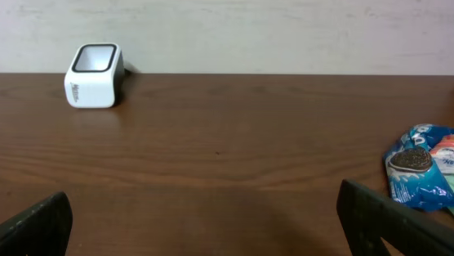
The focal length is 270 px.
The remaining forward travel before the fingers are even with the blue packet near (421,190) is 15 centimetres.
In the left-right direction, the blue packet is displaced from the claw by 24 centimetres to the right.
